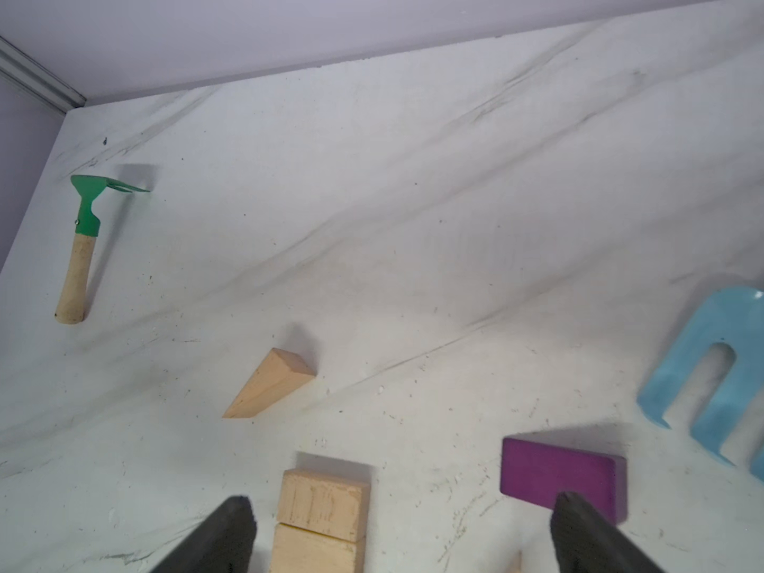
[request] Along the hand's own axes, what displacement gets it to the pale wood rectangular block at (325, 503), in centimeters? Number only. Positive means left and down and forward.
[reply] 4.8, 11.7, 9.0
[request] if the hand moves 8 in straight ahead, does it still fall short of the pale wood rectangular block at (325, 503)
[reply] Nope.
